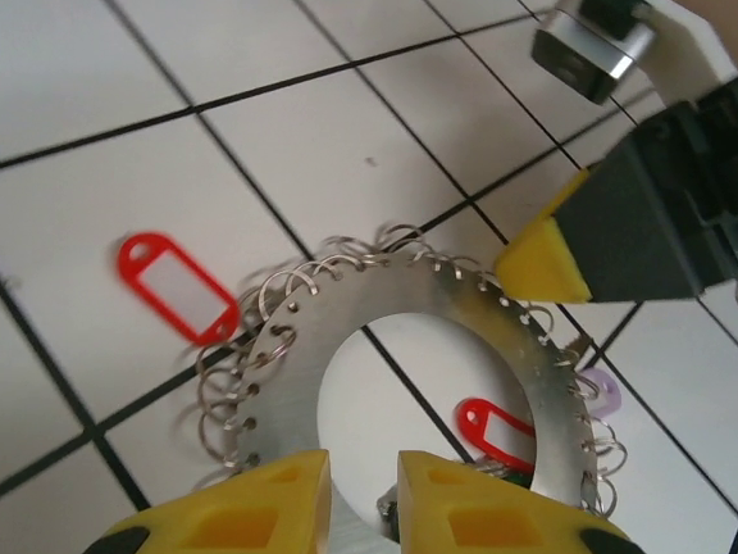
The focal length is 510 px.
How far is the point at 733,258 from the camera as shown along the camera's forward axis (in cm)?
17.9

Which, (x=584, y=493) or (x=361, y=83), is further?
(x=361, y=83)

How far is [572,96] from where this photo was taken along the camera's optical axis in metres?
0.36

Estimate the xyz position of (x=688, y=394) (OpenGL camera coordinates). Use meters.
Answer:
(0.166, -0.061, -0.264)

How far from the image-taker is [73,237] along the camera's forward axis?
6.88 inches

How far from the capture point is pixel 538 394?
0.691 feet

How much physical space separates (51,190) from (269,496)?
160 mm

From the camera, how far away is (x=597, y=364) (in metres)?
0.25

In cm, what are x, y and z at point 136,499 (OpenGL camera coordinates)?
(-6.9, -6.6, -14.6)

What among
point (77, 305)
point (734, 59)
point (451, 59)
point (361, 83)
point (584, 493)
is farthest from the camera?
point (734, 59)

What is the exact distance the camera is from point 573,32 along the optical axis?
20.4 cm

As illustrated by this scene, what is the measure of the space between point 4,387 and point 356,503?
11.6 centimetres

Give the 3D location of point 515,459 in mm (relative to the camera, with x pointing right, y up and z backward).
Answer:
(58, -72, -199)

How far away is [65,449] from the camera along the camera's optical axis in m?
0.14

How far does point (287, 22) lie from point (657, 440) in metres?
0.28

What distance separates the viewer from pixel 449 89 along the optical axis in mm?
306

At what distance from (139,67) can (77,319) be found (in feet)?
0.40

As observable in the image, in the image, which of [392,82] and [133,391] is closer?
[133,391]

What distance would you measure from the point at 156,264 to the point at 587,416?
0.18 metres

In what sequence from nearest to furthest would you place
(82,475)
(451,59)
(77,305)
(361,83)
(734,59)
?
(82,475), (77,305), (361,83), (451,59), (734,59)

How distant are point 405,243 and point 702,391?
0.594 feet

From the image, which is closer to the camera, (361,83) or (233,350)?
(233,350)

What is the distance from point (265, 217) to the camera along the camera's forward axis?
0.21 meters
